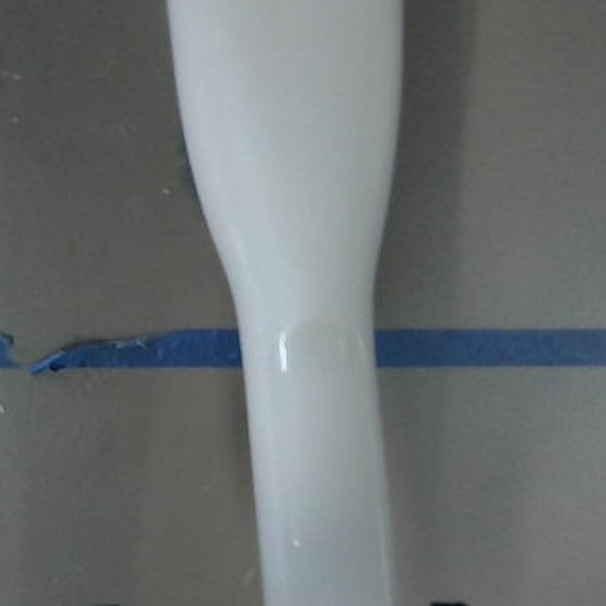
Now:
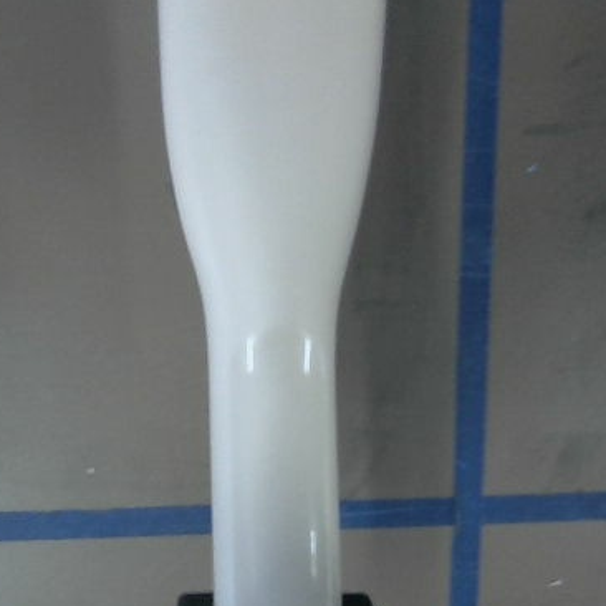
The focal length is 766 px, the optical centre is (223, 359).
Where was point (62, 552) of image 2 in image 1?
out of view
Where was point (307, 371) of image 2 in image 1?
moved
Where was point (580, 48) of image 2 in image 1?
out of view
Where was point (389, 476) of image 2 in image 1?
out of view
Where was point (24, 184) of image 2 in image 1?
out of view
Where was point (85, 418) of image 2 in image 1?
out of view
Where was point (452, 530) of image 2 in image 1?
out of view
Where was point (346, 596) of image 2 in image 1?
on the gripper
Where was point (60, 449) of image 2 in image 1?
out of view
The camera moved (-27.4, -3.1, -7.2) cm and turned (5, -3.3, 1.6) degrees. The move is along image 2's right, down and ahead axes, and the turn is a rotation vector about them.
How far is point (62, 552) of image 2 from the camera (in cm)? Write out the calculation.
In image 1: out of view, so can't triangulate
Depth ≈ 24.6 cm
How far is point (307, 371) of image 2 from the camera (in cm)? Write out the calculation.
In image 1: it moved, so can't triangulate
Depth ≈ 13.5 cm
